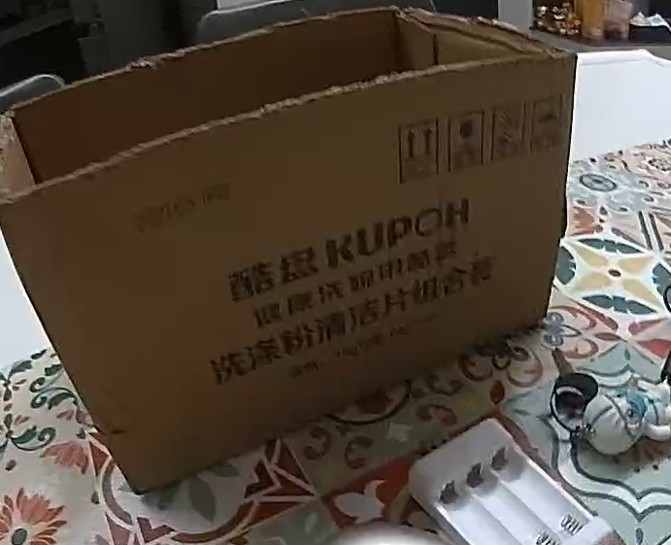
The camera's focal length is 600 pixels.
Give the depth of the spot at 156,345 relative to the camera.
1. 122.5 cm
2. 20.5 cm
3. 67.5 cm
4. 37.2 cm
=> 2.
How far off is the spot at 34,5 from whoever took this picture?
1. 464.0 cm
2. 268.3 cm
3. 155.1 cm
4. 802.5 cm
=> 2.
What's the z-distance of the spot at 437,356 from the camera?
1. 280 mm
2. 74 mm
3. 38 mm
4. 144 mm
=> 1.
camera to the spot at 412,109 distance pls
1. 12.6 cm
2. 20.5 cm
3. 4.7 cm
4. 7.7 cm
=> 2.
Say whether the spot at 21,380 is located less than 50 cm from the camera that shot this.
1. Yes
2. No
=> 1.
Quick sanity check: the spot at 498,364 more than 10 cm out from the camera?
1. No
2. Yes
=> 2.
